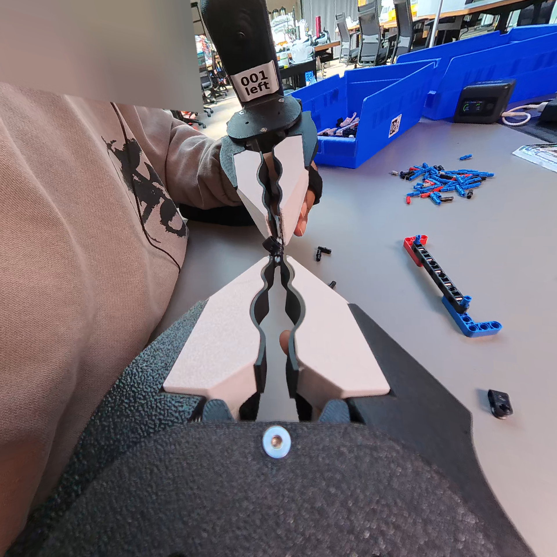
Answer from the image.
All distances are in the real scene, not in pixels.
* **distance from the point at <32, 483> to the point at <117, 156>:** 277 mm
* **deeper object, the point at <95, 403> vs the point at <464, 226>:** the point at <464, 226>
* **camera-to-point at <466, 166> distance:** 355 mm
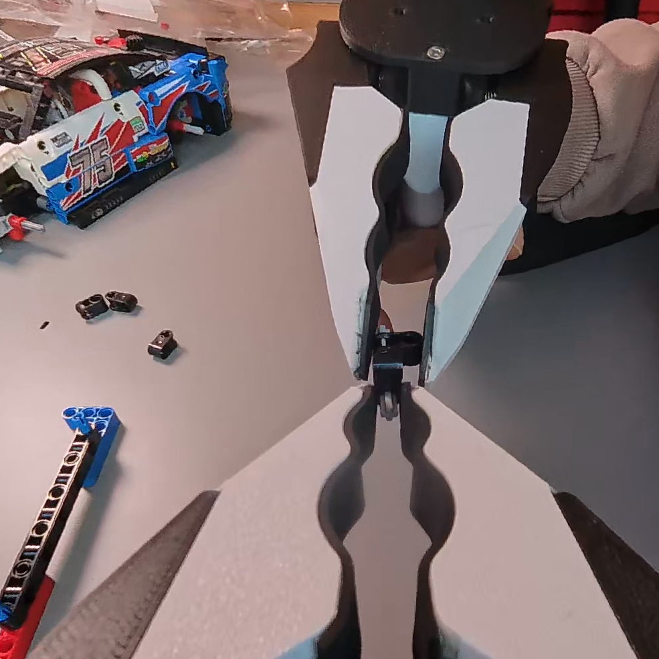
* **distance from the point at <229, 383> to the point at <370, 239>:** 135 mm
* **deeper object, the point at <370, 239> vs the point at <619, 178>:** the point at <619, 178>
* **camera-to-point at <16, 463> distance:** 249 mm
